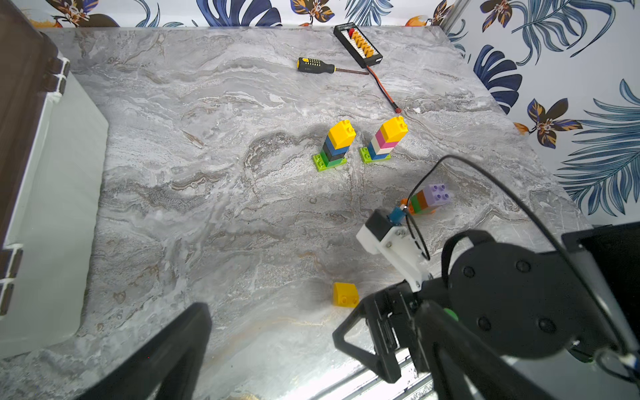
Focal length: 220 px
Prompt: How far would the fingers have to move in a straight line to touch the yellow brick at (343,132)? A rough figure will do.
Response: 0.31 m away.

